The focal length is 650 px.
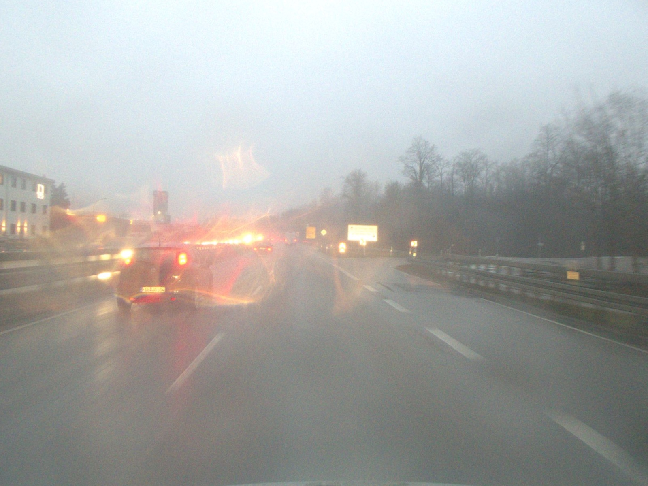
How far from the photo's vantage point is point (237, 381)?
7.24 metres

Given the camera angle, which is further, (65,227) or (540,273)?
(65,227)

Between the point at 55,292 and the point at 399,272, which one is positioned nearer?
the point at 55,292

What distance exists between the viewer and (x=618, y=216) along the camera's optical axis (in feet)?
110

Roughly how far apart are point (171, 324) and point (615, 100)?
33728 mm

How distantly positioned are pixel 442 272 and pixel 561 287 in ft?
184

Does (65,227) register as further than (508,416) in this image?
Yes

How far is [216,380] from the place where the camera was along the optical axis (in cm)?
743

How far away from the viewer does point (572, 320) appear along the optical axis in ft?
50.7

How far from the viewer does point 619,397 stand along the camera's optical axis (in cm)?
685

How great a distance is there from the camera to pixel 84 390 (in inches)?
269

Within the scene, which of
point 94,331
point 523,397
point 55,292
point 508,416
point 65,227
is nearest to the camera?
point 508,416

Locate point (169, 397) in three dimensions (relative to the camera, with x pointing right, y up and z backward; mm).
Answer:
(-1525, -1459, -6465)

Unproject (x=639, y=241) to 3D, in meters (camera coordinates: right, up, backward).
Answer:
(12.06, 0.04, -25.03)

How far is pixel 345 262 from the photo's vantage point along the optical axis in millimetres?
60460

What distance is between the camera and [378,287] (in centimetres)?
6690

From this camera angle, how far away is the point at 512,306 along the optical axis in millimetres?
17472

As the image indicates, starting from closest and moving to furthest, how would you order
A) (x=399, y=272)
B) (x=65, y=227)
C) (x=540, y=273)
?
1. (x=540, y=273)
2. (x=65, y=227)
3. (x=399, y=272)

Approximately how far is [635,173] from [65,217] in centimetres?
4292

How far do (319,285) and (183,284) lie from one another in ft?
180

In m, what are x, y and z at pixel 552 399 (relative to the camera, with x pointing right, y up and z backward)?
(2.29, -1.50, -6.57)

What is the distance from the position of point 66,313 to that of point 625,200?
110 ft

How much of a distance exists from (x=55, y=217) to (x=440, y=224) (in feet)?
128
